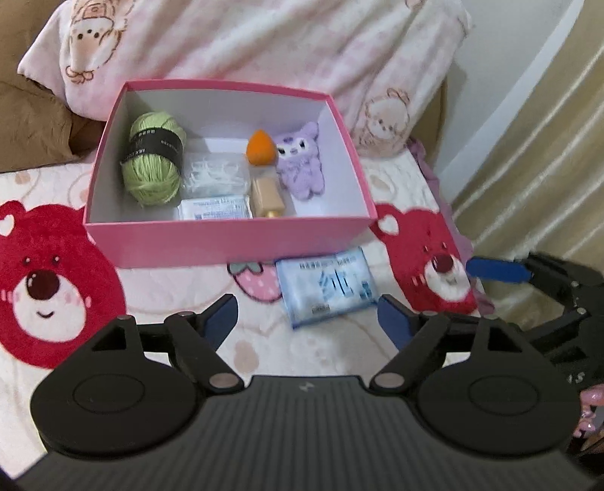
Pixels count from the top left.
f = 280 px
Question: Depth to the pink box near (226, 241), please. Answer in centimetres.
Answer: 26.7cm.

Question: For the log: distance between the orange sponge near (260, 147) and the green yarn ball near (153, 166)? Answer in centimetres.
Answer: 14.6cm.

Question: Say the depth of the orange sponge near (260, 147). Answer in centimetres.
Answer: 36.5cm.

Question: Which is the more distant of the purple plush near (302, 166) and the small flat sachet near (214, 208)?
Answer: The purple plush.

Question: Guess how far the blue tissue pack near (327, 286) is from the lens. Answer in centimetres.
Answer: 34.2cm.

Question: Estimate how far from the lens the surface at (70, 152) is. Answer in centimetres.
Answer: 26.5cm.

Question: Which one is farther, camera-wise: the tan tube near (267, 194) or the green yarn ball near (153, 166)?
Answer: The tan tube.

